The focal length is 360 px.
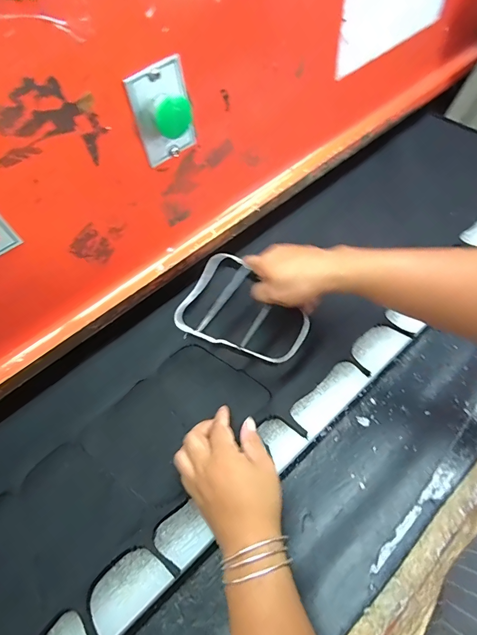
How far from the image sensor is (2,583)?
0.35m

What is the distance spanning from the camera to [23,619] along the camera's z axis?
34.1 centimetres

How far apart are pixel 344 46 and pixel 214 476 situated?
54.4 centimetres

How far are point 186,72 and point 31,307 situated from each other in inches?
13.68

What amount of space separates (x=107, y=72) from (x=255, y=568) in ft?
1.42

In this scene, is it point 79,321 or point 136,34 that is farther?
point 79,321

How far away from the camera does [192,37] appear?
13.15 inches

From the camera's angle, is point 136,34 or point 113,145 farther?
point 113,145

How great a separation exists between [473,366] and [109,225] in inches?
19.40

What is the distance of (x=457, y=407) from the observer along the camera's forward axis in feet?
1.49

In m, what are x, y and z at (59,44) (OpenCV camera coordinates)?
(-0.134, -0.205, 0.270)

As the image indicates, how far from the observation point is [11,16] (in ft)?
0.80

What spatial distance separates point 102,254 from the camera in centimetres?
42.3

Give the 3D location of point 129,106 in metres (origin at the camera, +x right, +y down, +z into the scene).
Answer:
(-0.101, -0.195, 0.333)

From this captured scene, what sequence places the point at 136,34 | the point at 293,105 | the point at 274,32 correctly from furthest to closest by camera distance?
the point at 293,105 → the point at 274,32 → the point at 136,34

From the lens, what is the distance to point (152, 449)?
1.400 feet

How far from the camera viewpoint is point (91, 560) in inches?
14.73

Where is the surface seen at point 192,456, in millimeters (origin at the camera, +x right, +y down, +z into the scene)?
(-47, 142, 372)

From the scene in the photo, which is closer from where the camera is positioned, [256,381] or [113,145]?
[113,145]

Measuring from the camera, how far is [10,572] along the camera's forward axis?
1.181 feet

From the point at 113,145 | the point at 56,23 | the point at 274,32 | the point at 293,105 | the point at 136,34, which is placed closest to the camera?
the point at 56,23

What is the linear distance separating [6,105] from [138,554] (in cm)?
42.9

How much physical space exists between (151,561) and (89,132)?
42.4 cm
